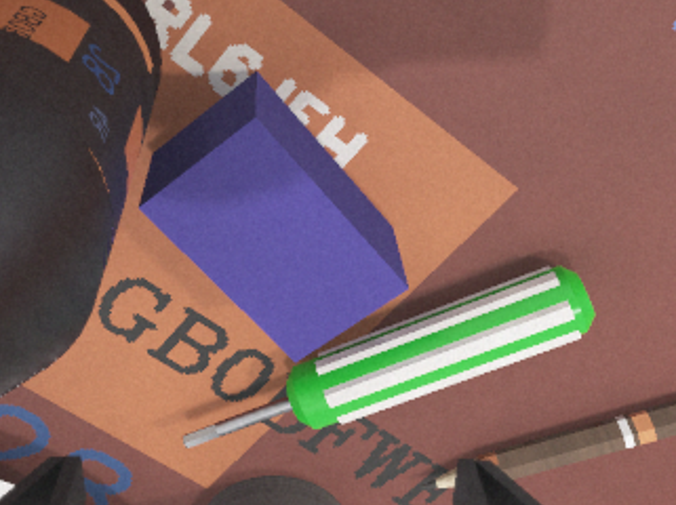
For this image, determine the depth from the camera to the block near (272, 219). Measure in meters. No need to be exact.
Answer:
0.18 meters
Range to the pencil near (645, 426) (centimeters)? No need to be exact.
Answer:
25 centimeters
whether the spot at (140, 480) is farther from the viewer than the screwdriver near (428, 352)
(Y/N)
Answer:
Y
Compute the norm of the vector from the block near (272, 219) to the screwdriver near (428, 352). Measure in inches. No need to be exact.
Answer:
2 inches
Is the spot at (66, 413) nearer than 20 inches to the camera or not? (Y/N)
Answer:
Y
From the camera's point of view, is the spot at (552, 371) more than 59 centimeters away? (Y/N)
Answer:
N
